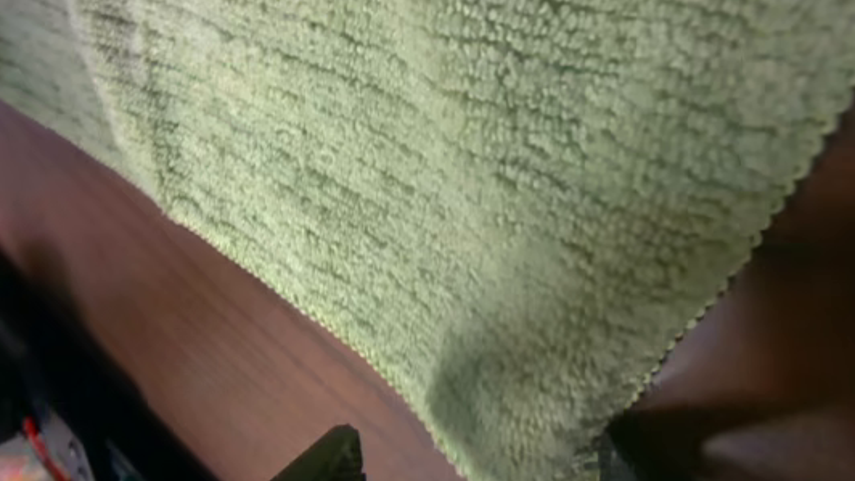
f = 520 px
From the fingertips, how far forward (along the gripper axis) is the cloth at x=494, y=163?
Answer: 1.3 centimetres
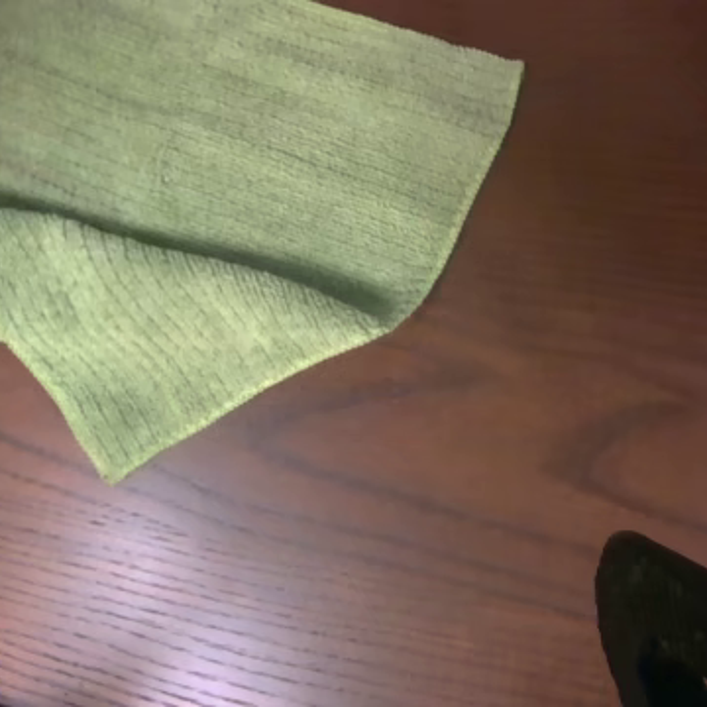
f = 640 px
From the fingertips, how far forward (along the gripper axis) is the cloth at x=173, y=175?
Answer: 24.8 centimetres
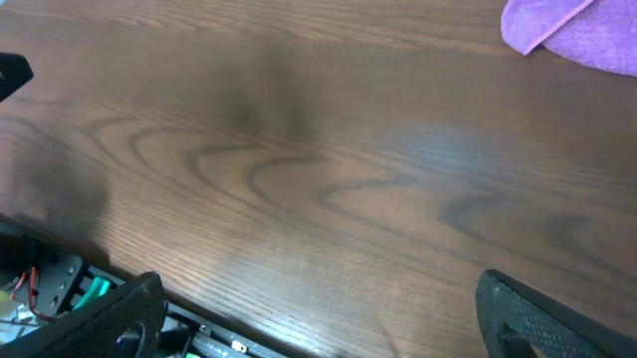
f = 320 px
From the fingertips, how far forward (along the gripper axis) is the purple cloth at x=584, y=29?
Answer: 29.9 centimetres
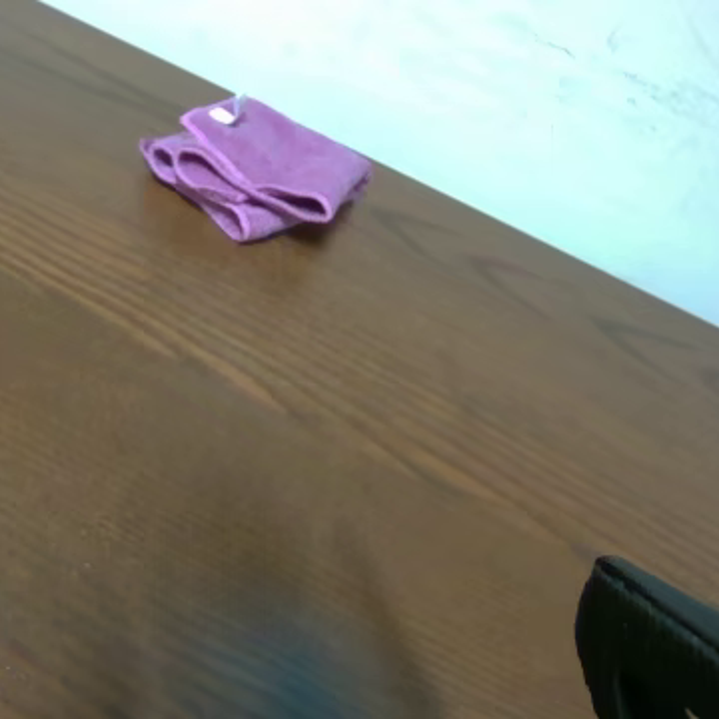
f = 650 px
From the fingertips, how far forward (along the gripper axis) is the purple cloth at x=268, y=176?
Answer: 36.7 centimetres
